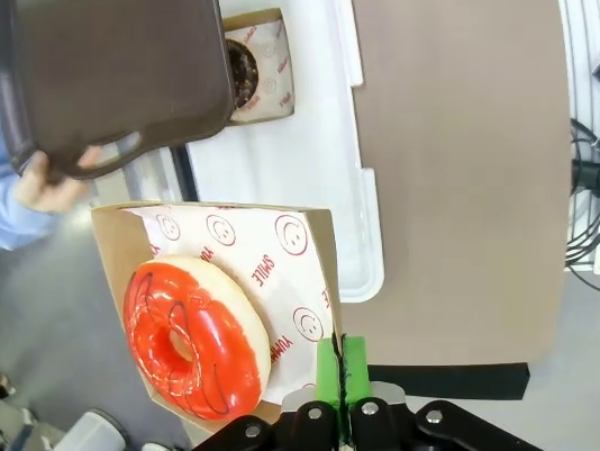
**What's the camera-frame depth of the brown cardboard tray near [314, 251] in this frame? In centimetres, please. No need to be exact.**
Depth: 15 centimetres.

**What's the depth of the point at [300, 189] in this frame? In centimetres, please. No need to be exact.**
Depth: 53 centimetres.

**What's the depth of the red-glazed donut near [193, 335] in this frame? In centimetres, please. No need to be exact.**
Depth: 17 centimetres.

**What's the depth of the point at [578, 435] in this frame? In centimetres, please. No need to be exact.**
Depth: 148 centimetres.

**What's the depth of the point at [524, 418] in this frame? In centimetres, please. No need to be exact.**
Depth: 153 centimetres.

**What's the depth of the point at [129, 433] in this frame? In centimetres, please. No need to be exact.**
Depth: 261 centimetres.

